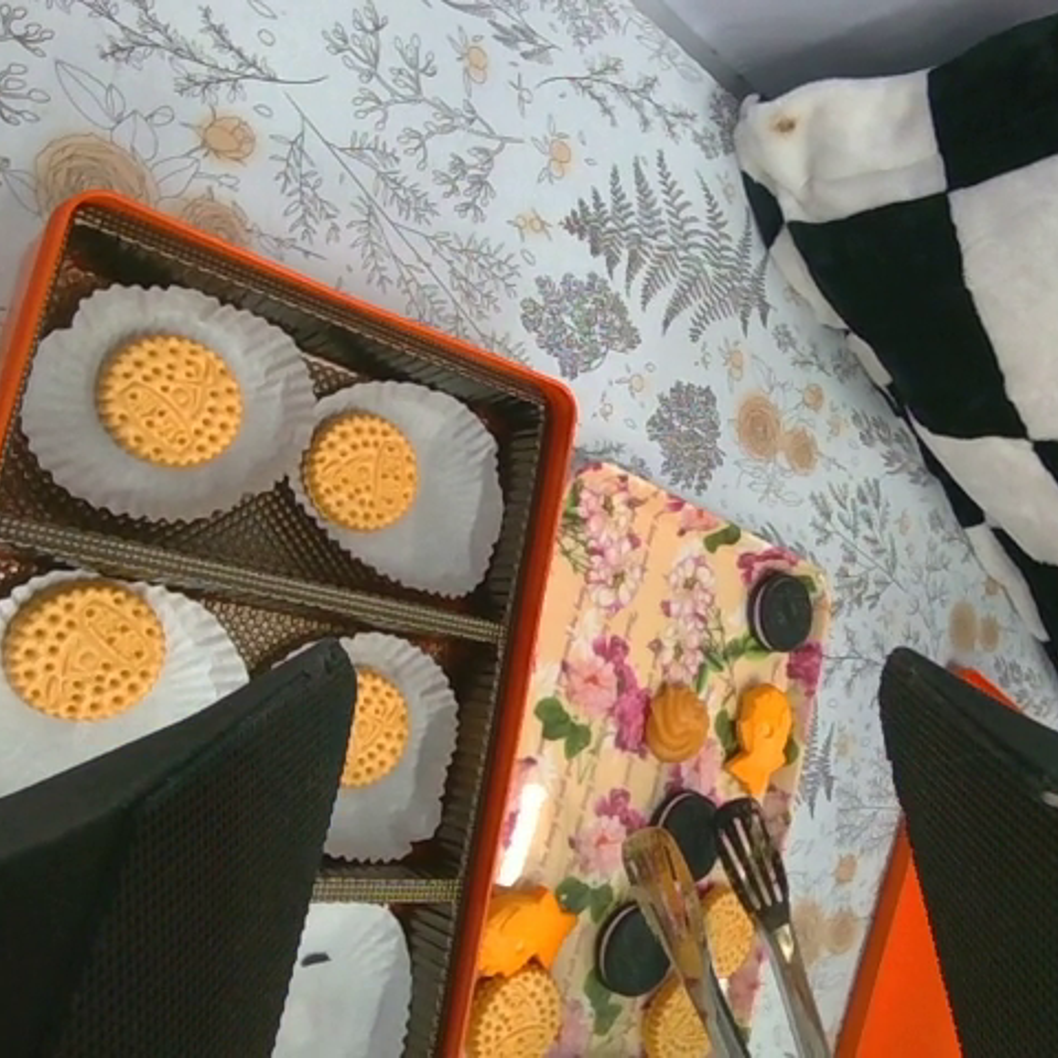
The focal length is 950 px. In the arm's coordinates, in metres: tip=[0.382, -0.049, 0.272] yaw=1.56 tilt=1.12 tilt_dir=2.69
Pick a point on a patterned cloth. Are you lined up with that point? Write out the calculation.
Patterned cloth: pixel (455, 153)
Going straight down, the gripper lands at: (160, 628)
Error right in the image ≈ 0.121 m
Error up in the image ≈ 0.217 m
Image right, in the arm's axes = (cos(yaw), sin(yaw)) = (cos(1.56), sin(1.56)) = (0.011, 1.000)
Image up, in the arm's axes = (-sin(yaw), cos(yaw)) = (-1.000, 0.011)
Move = error right × image right + error up × image up = 0.121 × (0.011, 1.000) + 0.217 × (-1.000, 0.011) = (-0.216, 0.123) m
Goal = tip + move = (0.382, -0.049) + (-0.216, 0.123) = (0.166, 0.074) m
Length of the move = √((-0.216)² + 0.123²) = 0.249 m
Lined up (within 0.02 m)? 0.249 ≥ 0.02, so no
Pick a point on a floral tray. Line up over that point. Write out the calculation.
Floral tray: pixel (657, 567)
Going straight down, the gripper lands at: (160, 628)
Error right in the image ≈ 0.249 m
Error up in the image ≈ 0.030 m
Image right, in the arm's axes = (cos(yaw), sin(yaw)) = (cos(1.56), sin(1.56)) = (0.011, 1.000)
Image up, in the arm's axes = (-sin(yaw), cos(yaw)) = (-1.000, 0.011)
Move = error right × image right + error up × image up = 0.249 × (0.011, 1.000) + 0.030 × (-1.000, 0.011) = (-0.027, 0.249) m
Goal = tip + move = (0.382, -0.049) + (-0.027, 0.249) = (0.355, 0.200) m
Length of the move = √((-0.027)² + 0.249²) = 0.250 m
Lined up already (within 0.02 m)? 0.250 ≥ 0.02, so no
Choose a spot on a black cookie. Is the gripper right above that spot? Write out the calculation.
Black cookie: pixel (631, 957)
Going straight down, the gripper lands at: (160, 628)
Error right in the image ≈ 0.225 m
Error up in the image ≈ -0.166 m
Image right, in the arm's axes = (cos(yaw), sin(yaw)) = (cos(1.56), sin(1.56)) = (0.011, 1.000)
Image up, in the arm's axes = (-sin(yaw), cos(yaw)) = (-1.000, 0.011)
Move = error right × image right + error up × image up = 0.225 × (0.011, 1.000) + (-0.166) × (-1.000, 0.011) = (0.168, 0.223) m
Goal = tip + move = (0.382, -0.049) + (0.168, 0.223) = (0.550, 0.174) m
Length of the move = √(0.168² + 0.223²) = 0.279 m
Lined up (within 0.02 m)? 0.279 ≥ 0.02, so no
